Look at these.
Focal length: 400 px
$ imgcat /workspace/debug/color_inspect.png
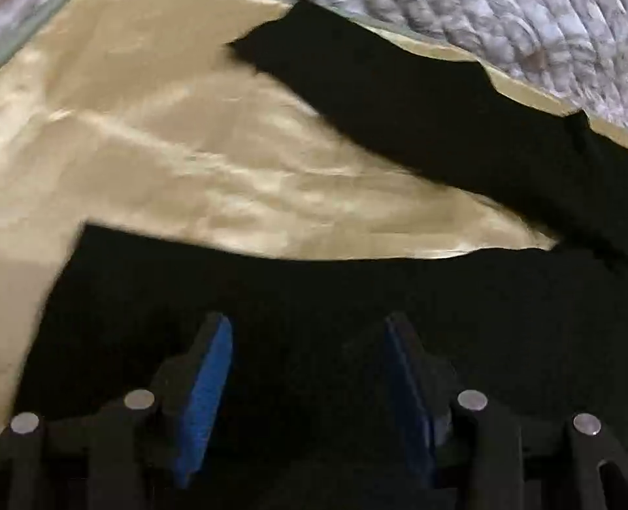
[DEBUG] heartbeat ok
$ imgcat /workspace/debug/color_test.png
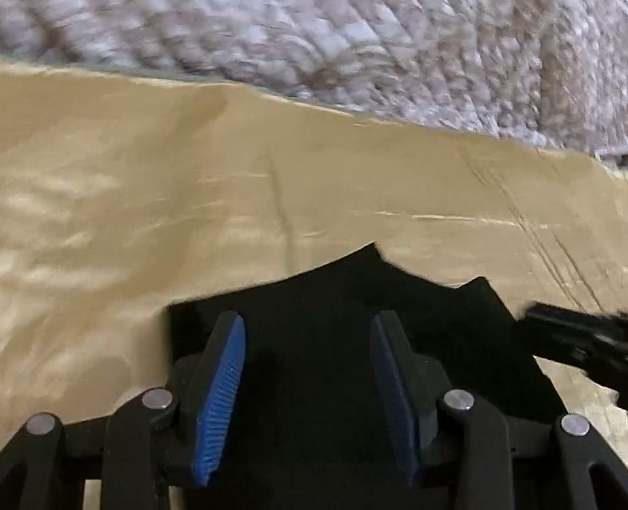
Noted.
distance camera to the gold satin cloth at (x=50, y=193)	22 cm
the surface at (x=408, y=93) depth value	49 cm
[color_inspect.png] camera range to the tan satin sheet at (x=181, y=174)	20 cm
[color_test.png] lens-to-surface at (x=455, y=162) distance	41 cm
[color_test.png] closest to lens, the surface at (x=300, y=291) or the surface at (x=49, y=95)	The surface at (x=300, y=291)
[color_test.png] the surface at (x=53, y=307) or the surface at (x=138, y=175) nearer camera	The surface at (x=53, y=307)
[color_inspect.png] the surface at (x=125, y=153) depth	20 cm
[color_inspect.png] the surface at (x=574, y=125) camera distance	31 cm
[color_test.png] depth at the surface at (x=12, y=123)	23 cm
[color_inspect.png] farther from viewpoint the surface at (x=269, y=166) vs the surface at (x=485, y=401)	The surface at (x=269, y=166)
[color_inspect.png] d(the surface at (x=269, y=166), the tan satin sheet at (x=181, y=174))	5 cm
